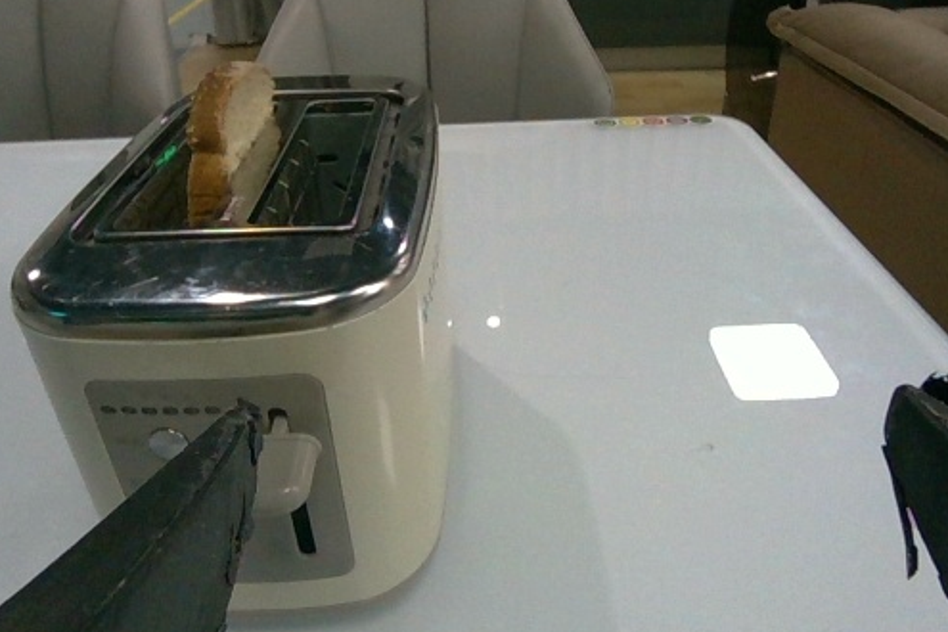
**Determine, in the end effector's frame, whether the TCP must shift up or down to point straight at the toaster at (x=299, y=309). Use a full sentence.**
To aim directly at the toaster at (x=299, y=309), the end effector must shift, in its own frame, down.

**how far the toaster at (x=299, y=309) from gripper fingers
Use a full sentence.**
From the end effector fingertips to the toaster at (x=299, y=309) it is 0.17 metres.

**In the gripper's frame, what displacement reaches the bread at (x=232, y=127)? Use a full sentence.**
Using the gripper's own axes, the move from the fingertips to the bread at (x=232, y=127) is 0.12 metres left, 0.06 metres down and 0.24 metres forward.

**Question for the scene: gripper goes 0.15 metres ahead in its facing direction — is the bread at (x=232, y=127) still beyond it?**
yes

